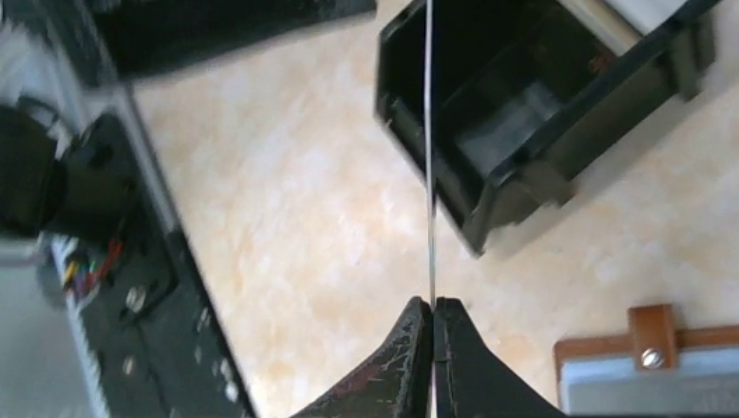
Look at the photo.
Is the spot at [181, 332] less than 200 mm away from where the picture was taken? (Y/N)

N

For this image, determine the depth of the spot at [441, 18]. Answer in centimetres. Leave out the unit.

33.8

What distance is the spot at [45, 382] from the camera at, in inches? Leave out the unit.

21.1

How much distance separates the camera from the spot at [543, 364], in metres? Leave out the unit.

0.322

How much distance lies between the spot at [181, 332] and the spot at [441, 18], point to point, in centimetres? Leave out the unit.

29.8

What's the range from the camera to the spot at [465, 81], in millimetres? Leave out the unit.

386

